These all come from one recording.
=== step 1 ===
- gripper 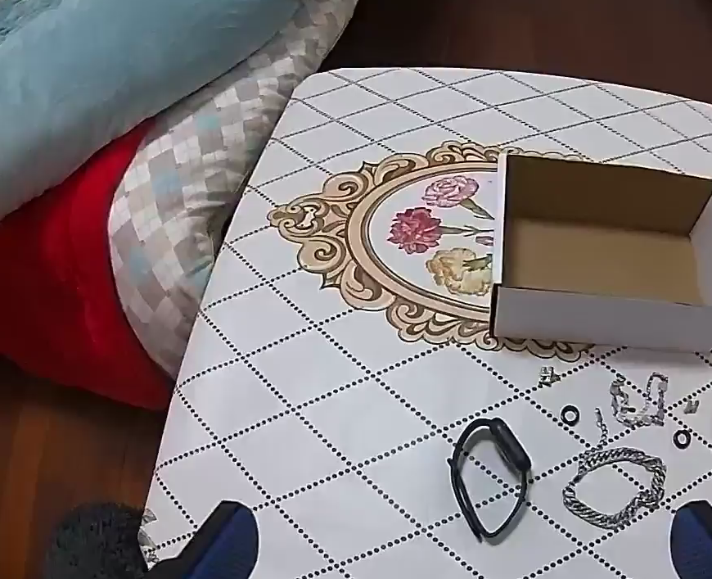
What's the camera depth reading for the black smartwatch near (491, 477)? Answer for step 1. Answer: Approximately 30.0 cm.
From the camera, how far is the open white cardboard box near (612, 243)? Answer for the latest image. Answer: Depth: 37.1 cm.
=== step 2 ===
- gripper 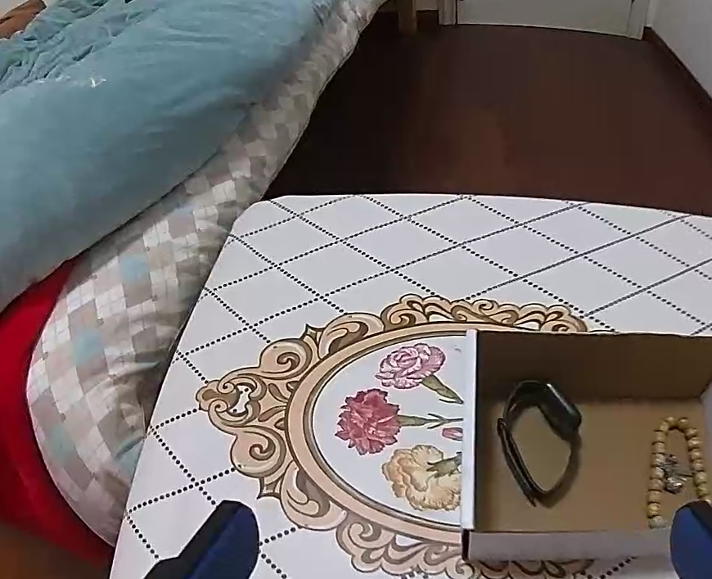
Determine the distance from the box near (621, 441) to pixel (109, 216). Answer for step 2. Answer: Somewhere around 47.6 cm.
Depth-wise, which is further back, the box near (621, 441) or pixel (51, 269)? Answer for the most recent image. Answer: Pixel (51, 269), it's more distant.
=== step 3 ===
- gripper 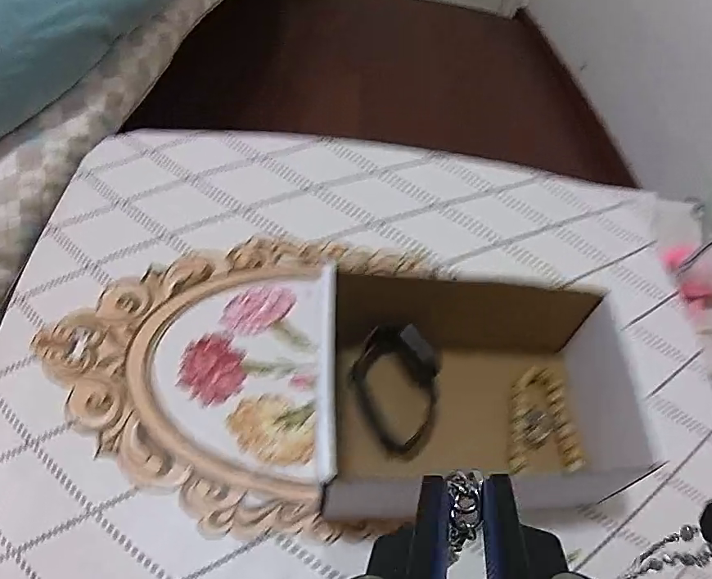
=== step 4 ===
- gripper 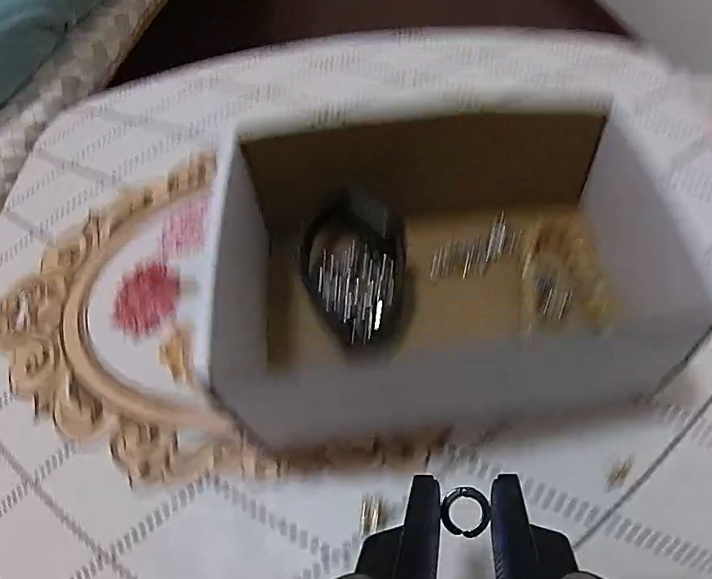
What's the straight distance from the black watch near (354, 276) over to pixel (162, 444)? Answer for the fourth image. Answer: Close to 11.5 cm.
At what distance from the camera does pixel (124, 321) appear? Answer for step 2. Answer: 42.1 cm, roughly.
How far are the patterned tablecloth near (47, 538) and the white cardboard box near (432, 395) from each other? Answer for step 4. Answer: Around 19.4 cm, point to point.
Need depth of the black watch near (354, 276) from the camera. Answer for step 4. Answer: Close to 22.6 cm.
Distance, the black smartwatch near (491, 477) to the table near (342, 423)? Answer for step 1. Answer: I get 10.8 cm.
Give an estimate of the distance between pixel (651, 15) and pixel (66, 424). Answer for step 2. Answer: Somewhere around 245.0 cm.
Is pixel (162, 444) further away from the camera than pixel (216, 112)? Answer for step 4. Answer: No
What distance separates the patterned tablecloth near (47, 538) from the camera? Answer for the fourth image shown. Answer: It's 18.4 cm away.
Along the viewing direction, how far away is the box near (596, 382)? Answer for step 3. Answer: The box near (596, 382) sits about 28.8 cm away.
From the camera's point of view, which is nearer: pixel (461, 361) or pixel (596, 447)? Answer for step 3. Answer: Pixel (596, 447) is nearer.
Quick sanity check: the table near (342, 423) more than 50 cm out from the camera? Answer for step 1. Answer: No
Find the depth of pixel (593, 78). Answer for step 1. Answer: 116.3 cm or so.
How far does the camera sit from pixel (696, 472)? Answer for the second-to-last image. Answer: 28.6 cm.
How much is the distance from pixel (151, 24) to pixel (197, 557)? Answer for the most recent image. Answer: They're about 186.2 cm apart.
